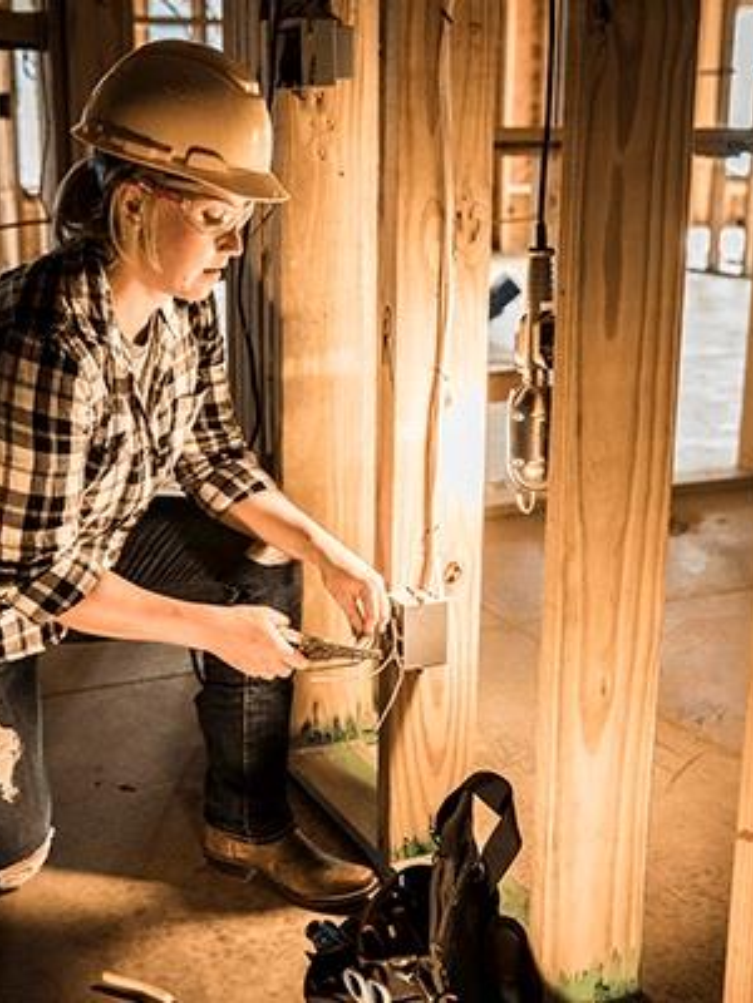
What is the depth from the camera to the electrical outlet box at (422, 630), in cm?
202.1
